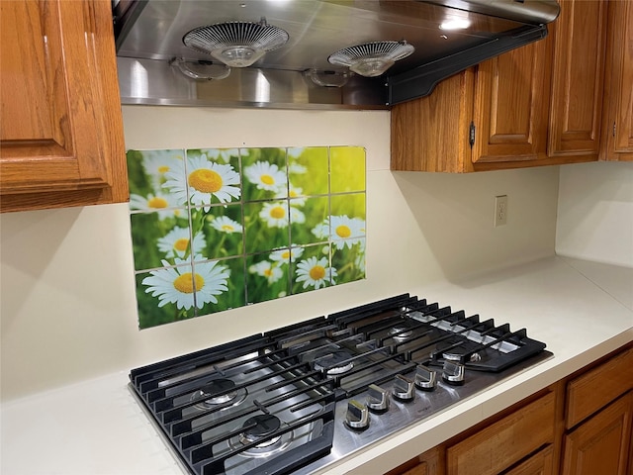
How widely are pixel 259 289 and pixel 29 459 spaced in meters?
0.64

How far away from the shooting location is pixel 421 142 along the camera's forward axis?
1.40 metres

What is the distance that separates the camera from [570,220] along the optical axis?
6.84 ft

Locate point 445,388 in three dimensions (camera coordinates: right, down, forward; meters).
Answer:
(0.27, 0.32, 1.02)

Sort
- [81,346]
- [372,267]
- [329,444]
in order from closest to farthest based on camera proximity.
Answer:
1. [329,444]
2. [81,346]
3. [372,267]

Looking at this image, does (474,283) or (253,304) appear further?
(474,283)

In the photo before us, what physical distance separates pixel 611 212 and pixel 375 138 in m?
1.13

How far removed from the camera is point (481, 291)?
166 centimetres

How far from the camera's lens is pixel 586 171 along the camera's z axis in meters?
2.01

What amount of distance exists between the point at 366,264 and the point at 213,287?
1.68 feet

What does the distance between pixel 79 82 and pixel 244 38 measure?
1.16 feet

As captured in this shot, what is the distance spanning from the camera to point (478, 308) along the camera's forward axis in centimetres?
150

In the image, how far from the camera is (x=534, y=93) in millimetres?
1407

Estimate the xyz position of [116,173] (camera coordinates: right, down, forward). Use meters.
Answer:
(-0.32, -0.10, 0.78)

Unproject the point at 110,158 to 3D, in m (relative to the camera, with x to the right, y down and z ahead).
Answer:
(-0.33, -0.12, 0.77)

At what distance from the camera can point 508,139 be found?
135 cm

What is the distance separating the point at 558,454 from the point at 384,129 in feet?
3.32

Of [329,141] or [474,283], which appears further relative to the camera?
[474,283]

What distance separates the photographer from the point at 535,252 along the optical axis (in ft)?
6.73

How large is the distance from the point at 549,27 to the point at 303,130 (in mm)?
799

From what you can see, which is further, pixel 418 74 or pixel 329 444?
pixel 418 74

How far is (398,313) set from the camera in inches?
56.3

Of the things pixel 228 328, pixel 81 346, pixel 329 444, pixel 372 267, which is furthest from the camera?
pixel 372 267
